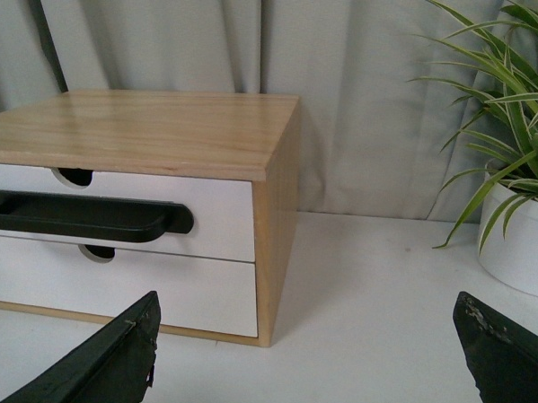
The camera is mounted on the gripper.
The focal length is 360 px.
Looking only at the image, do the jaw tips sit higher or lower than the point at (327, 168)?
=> Lower
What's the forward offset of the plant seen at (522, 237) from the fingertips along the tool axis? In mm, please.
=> 281 mm
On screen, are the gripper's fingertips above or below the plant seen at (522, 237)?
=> Below
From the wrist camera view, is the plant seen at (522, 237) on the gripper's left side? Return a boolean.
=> False
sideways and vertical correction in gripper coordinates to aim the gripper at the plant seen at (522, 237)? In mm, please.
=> 291 mm to the right; 161 mm down
